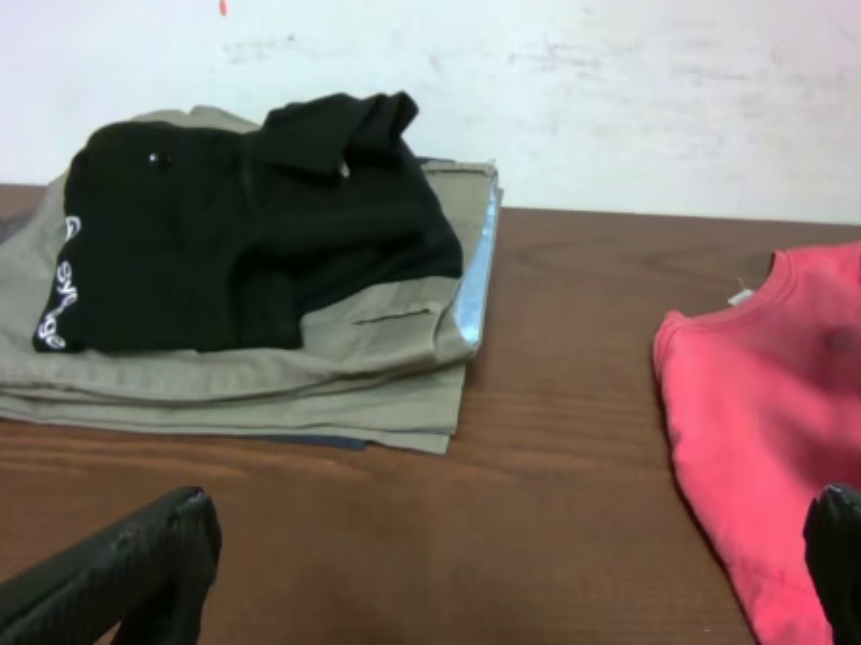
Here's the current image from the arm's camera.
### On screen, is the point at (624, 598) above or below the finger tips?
below

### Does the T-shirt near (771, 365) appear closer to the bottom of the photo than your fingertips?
no

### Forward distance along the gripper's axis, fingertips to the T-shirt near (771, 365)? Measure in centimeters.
27.3

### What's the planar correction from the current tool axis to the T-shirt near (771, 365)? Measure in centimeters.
16.5 right, 14.4 down

